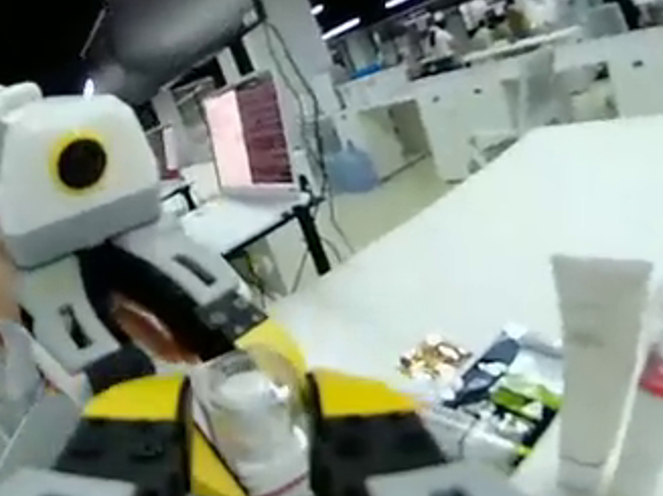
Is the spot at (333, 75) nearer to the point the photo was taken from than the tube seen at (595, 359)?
No.
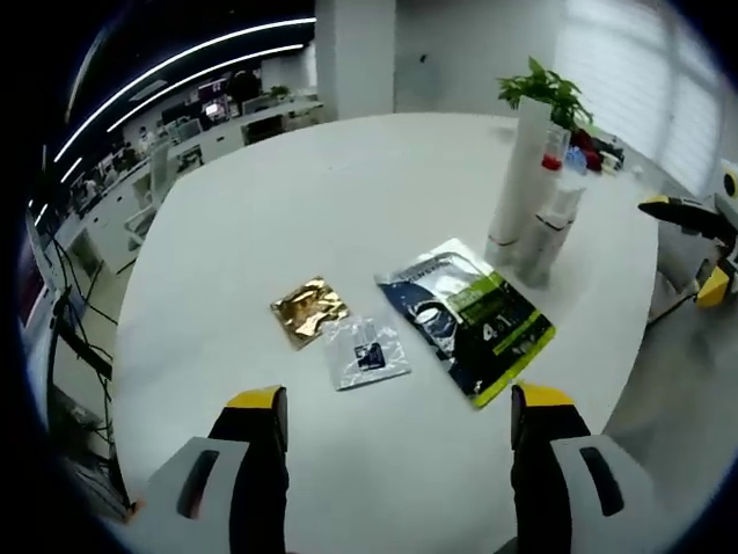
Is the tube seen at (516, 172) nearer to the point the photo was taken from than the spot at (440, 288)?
Yes.
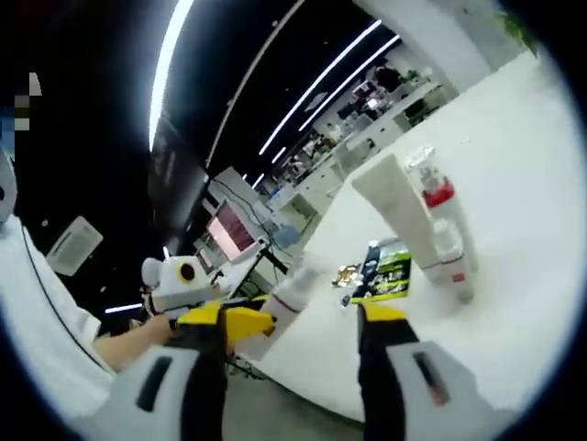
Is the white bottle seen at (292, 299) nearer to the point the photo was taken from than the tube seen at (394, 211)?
Yes.
